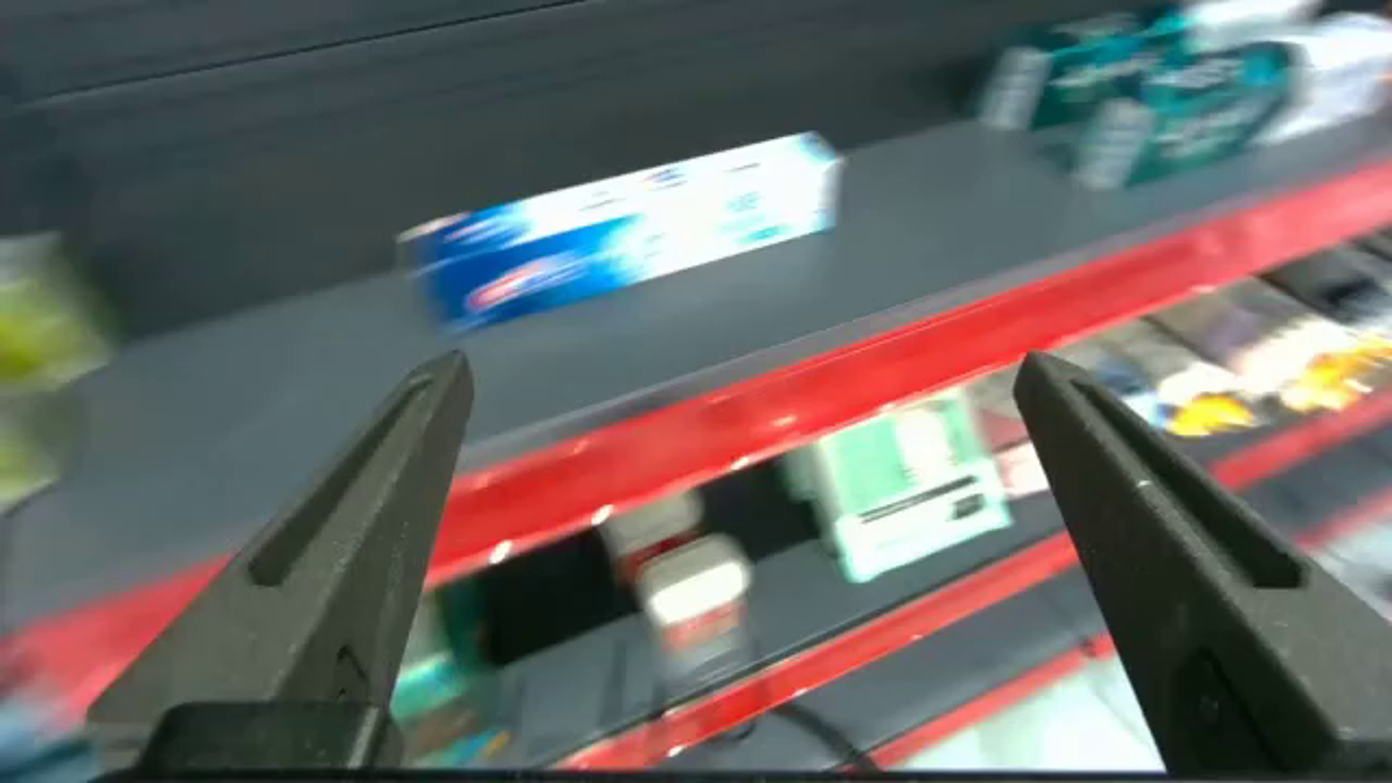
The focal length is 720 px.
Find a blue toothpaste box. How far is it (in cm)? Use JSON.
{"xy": [634, 218], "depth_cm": 33.2}
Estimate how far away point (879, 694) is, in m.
1.019
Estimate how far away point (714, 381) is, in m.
0.322
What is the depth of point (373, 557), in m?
0.091
